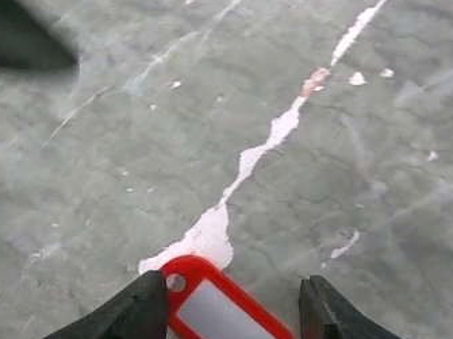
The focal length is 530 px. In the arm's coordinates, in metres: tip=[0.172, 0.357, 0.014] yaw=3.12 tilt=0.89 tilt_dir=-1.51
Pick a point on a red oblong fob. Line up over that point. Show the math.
Red oblong fob: pixel (215, 316)
Spot straight below the gripper: (245, 279)
Gap right in the picture: about -0.009 m
Gap up in the picture: about -0.011 m
Picture right, in the arm's axes = (cos(yaw), sin(yaw)) = (cos(3.12), sin(3.12)) = (-1.000, 0.022)
Picture up, in the arm's axes = (-sin(yaw), cos(yaw)) = (-0.022, -1.000)
Move = gap right * picture right + gap up * picture up = -0.009 * (-1.000, 0.022) + (-0.011) * (-0.022, -1.000) = (0.009, 0.011) m
New position = tip + move = (0.172, 0.357) + (0.009, 0.011) = (0.181, 0.368) m
Distance to move = sqrt(0.009^2 + 0.011^2) = 0.014 m
Lined up already (within 0.02 m)? 0.014 < 0.02, so yes
